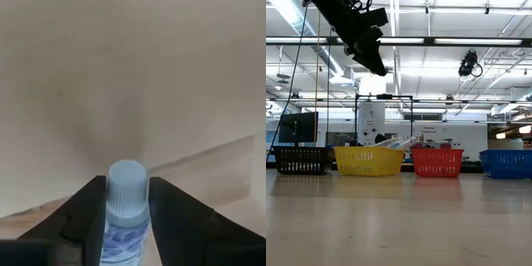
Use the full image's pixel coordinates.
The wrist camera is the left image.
(1) From where this photo was taken, how far away is the cap at (127, 189) (cm)? Format: JSON
Solution: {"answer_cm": 10.7}
(2) From where this photo was taken, how far away is the surface at (125, 8) (cm)? Format: JSON
Solution: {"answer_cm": 8.4}
(3) From where this photo was taken, how far away is the surface at (114, 62) (cm)? Format: JSON
Solution: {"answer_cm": 9.4}
(4) From where this photo was taken, how far away is the surface at (66, 163) (cm)? Format: JSON
Solution: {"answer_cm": 11.6}
